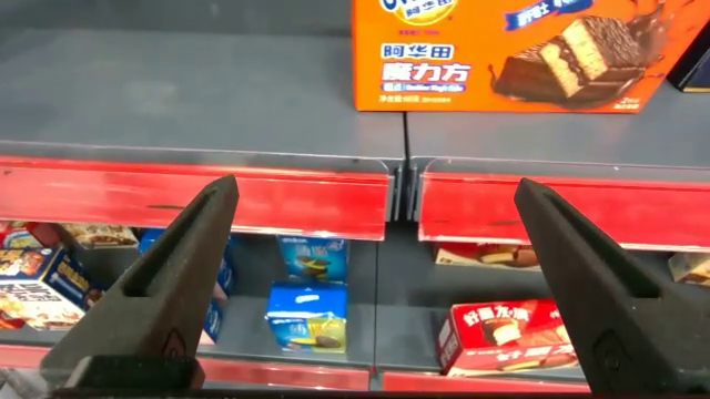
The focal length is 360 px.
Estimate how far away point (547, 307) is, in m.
0.45
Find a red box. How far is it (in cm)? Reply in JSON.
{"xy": [501, 337], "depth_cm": 43.6}
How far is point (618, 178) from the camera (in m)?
0.19
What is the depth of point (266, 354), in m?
0.52
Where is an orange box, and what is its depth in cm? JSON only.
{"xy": [521, 55], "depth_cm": 19.5}
